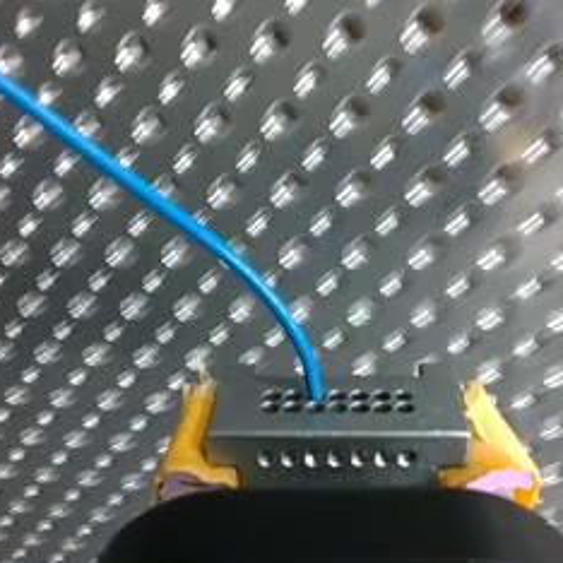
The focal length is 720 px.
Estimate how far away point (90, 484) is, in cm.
30.0
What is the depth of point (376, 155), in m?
0.200
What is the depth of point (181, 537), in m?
0.083
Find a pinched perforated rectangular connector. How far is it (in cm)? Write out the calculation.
Position in the image: (369, 439)
Edge pixels: (210, 430), (467, 430)
Size in the image = 467 - 210 = 257 px
Actual size ≈ 4.3 cm
Distance from the camera = focal length * actual size / size in the image = 720 * 4.3 / 257 = 12.0 cm
